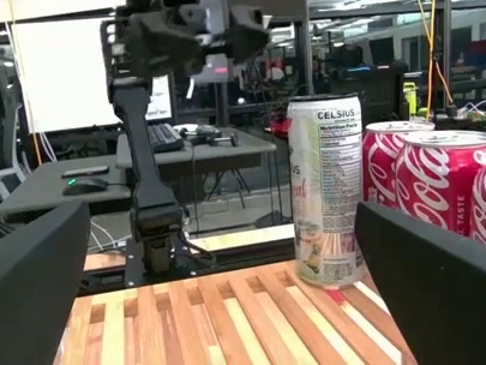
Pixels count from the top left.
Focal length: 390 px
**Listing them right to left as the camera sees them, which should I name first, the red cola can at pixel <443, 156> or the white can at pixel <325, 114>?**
the red cola can

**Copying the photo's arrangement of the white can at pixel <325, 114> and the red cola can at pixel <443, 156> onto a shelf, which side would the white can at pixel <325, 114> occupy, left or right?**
left

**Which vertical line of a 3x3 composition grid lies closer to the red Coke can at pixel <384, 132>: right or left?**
right

